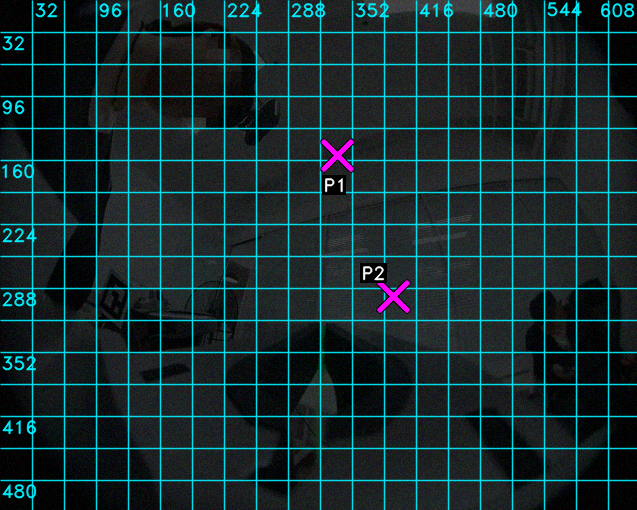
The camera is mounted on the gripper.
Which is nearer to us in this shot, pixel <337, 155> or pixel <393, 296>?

pixel <393, 296>

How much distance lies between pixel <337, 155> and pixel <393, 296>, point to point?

7.1 feet

